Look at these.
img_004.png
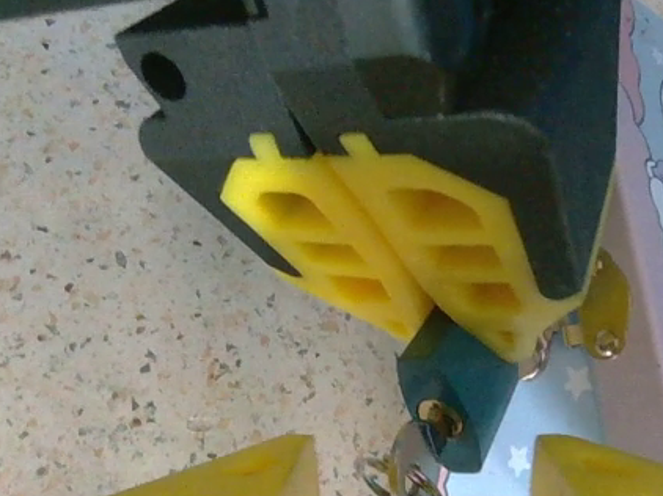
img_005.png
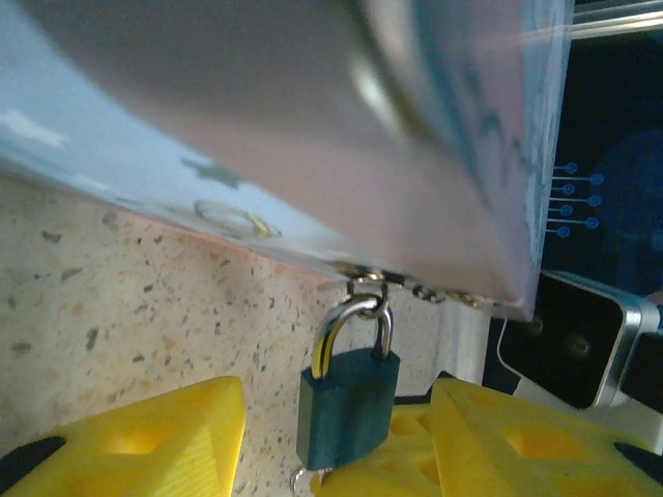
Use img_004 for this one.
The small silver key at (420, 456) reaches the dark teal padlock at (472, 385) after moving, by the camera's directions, 1 cm to the right, 1 cm up and 0 cm forward.
